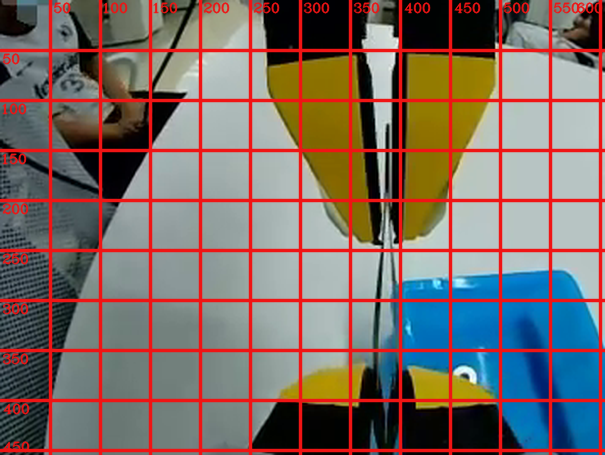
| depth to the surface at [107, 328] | 227mm |
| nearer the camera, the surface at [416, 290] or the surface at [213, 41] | the surface at [416, 290] |
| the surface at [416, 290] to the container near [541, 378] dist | 114mm |
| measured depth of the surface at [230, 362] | 213mm |
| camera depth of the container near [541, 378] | 182mm |
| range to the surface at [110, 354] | 214mm |
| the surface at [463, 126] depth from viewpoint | 73mm |
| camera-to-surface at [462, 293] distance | 189mm |
